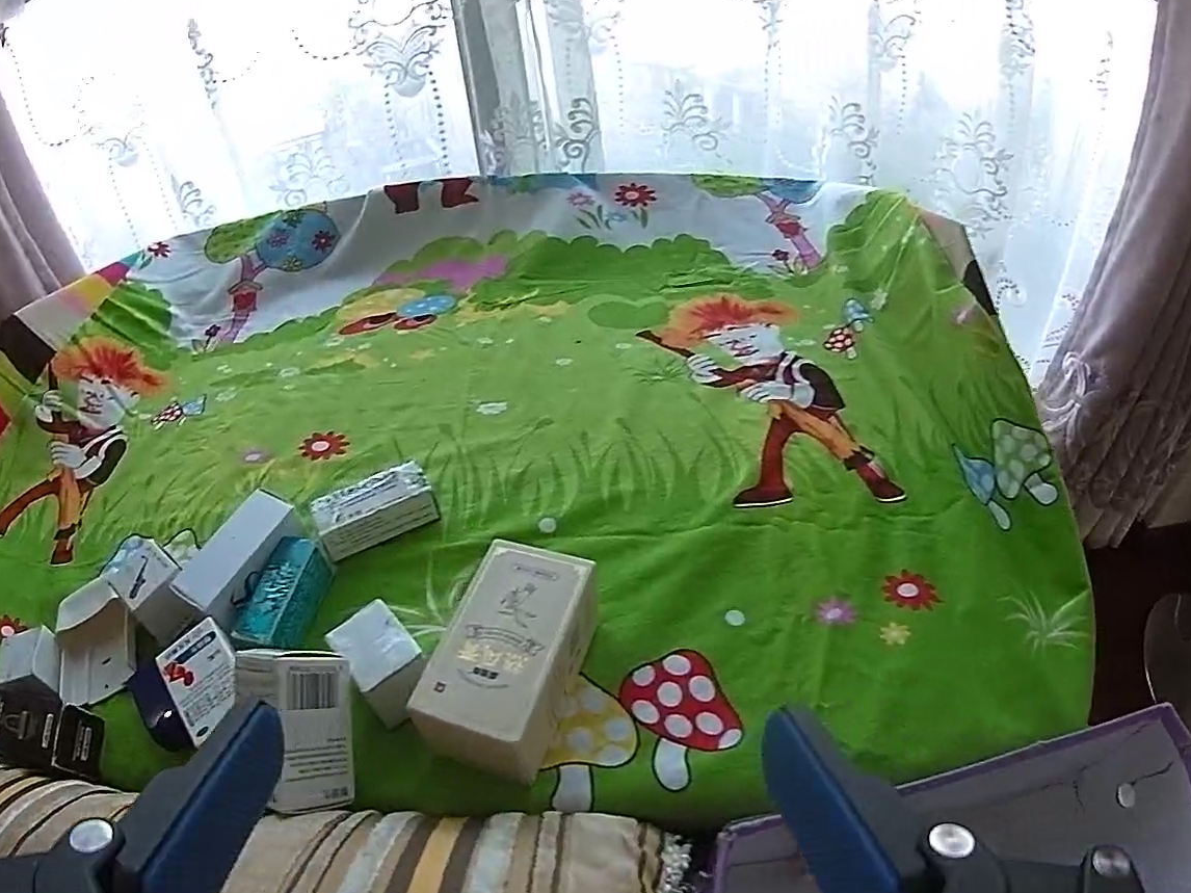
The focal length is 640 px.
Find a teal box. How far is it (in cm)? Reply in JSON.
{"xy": [274, 591], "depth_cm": 32.7}
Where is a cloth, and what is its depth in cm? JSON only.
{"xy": [618, 419], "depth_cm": 43.1}
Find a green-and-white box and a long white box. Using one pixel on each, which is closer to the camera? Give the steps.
Green-and-white box: pixel (373, 506), depth ≈ 37.0 cm
Long white box: pixel (238, 554), depth ≈ 33.5 cm
Comparison: 33.5 < 37.0
Closer: long white box
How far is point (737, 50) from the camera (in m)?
0.550
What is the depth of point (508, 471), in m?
0.412
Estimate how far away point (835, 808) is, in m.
0.080
